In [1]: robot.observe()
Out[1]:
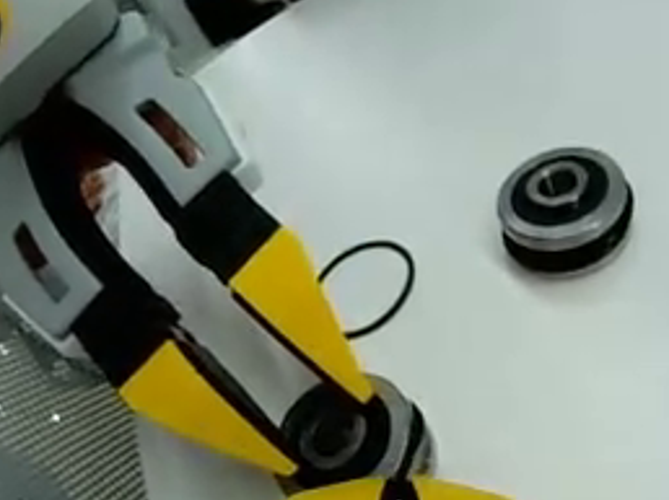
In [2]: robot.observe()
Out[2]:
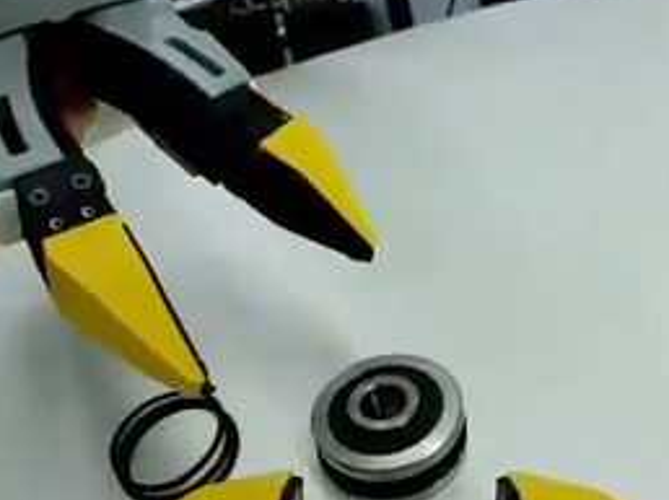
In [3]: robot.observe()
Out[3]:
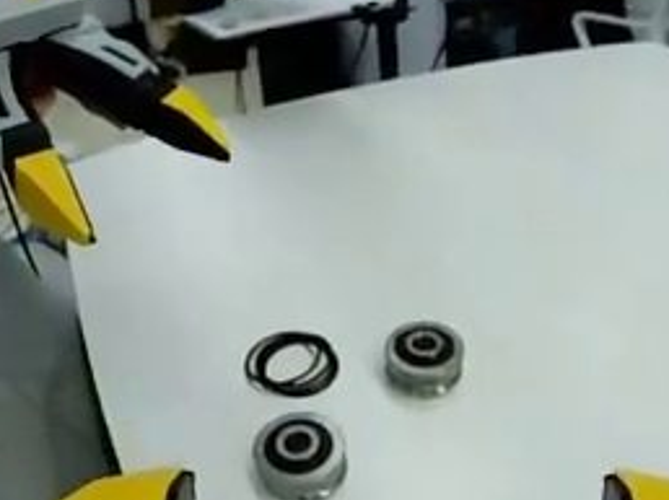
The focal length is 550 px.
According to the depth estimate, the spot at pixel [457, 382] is 0.280 metres from the camera.
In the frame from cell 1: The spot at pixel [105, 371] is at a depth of 0.129 metres.
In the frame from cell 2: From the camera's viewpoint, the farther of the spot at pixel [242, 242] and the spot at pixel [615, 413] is the spot at pixel [242, 242].
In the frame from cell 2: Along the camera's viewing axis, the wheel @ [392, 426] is 0.135 metres out.
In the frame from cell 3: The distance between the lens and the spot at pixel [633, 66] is 0.818 metres.
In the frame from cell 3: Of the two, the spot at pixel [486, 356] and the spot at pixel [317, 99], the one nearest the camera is the spot at pixel [486, 356].
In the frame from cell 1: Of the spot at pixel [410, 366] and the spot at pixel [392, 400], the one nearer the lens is the spot at pixel [392, 400].
